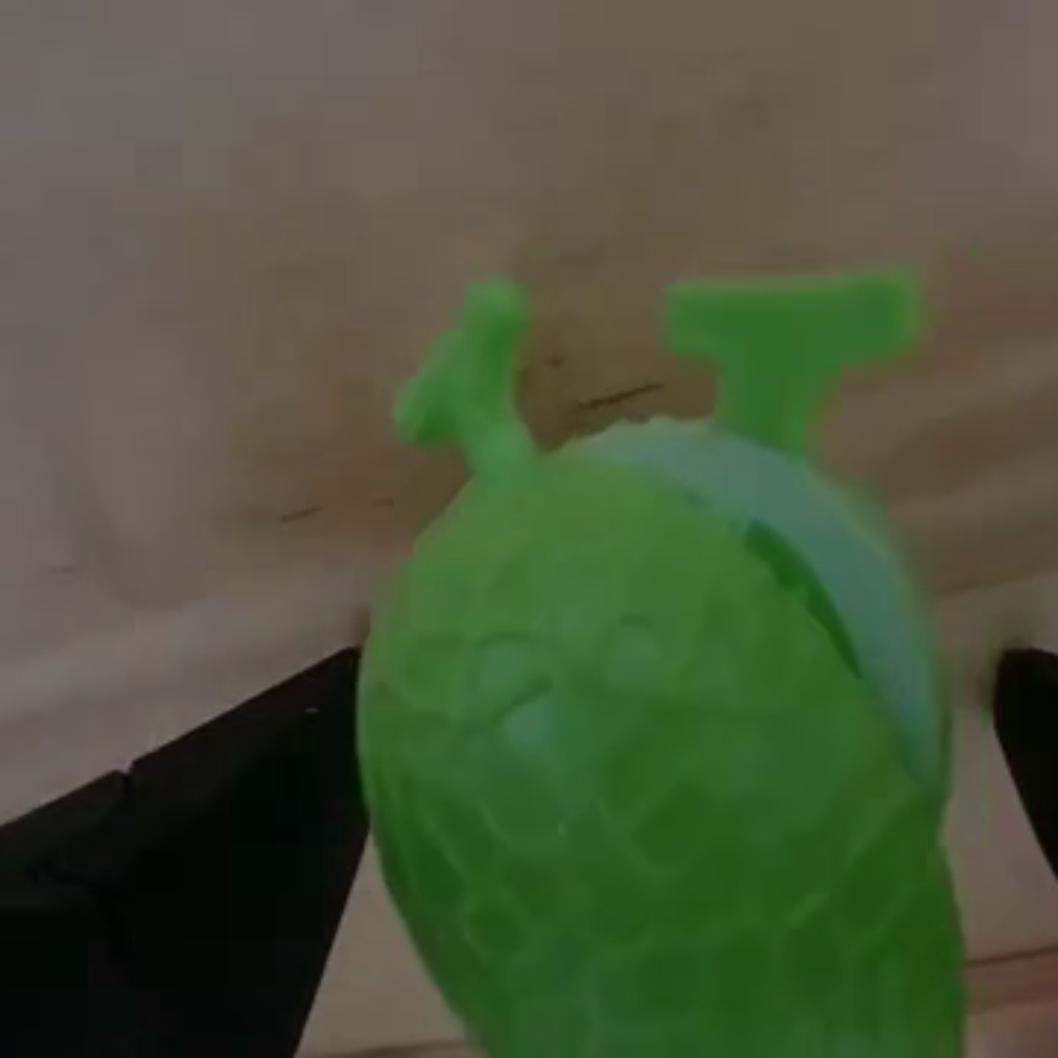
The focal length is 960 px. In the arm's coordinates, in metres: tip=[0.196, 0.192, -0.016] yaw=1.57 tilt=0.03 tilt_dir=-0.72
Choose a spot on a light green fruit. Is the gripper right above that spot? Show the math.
Light green fruit: at (653, 718)
Spot straight below the gripper: (699, 704)
Gap right in the image: about -0.006 m
Gap up in the image: about 0.020 m
Image right, in the arm's axes = (cos(yaw), sin(yaw)) = (cos(1.57), sin(1.57)) = (0.001, 1.000)
Image up, in the arm's axes = (-sin(yaw), cos(yaw)) = (-1.000, 0.001)
Move = gap right * image right + gap up * image up = -0.006 * (0.001, 1.000) + 0.020 * (-1.000, 0.001) = (-0.020, -0.006) m
Goal = tip + move = (0.196, 0.192) + (-0.020, -0.006) = (0.176, 0.186) m
Length of the move = sqrt((-0.020)^2 + (-0.006)^2) = 0.021 m
Lined up (within 0.02 m)? 0.021 >= 0.02, so no
